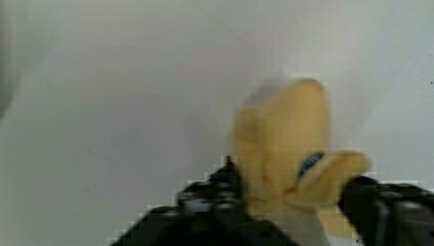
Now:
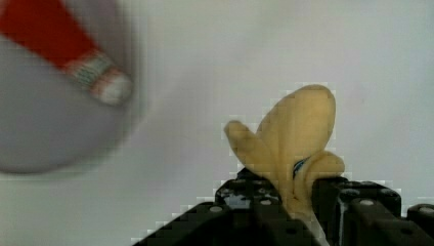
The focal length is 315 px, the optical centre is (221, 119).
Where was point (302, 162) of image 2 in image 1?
moved
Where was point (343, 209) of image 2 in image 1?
on the gripper
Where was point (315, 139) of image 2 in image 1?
moved
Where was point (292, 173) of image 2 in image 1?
moved
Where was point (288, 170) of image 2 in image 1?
moved
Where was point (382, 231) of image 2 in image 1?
on the gripper
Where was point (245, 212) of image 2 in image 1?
on the gripper
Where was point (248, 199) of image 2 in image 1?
on the gripper
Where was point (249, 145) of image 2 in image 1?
moved
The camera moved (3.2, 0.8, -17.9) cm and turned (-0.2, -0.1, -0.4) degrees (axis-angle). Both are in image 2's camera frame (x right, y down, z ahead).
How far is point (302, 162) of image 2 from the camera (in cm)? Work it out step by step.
In image 1: it moved, so can't triangulate
Estimated depth ≈ 15.7 cm
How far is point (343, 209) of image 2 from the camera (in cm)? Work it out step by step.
In image 1: it moves with the camera, so can't triangulate
Estimated depth ≈ 12.3 cm
